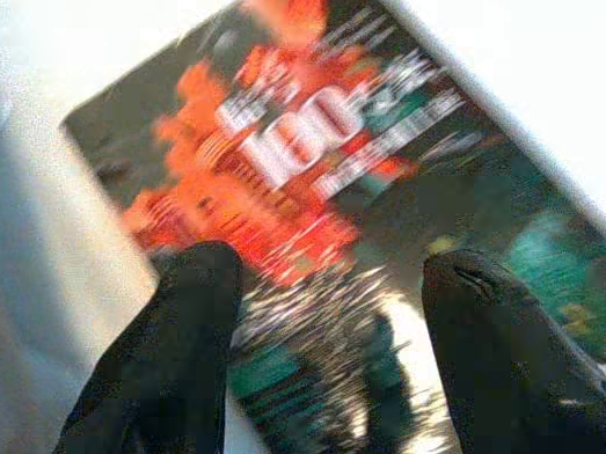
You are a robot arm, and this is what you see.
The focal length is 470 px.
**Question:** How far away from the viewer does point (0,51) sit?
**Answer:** around 0.222 metres

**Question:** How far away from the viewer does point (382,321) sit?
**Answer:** around 0.162 metres

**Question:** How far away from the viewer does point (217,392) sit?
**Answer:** around 0.075 metres

